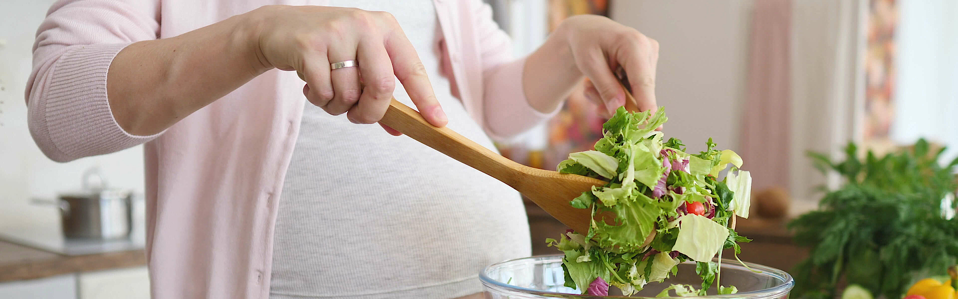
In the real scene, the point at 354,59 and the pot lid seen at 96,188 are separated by 1986 millimetres, point to point.
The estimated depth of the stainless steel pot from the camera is 2429 millimetres.
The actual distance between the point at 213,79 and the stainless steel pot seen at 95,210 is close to 1785 millimetres.
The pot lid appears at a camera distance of 2514 millimetres.
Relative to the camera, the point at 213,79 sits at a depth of 842 millimetres.
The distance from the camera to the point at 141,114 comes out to 880 millimetres.
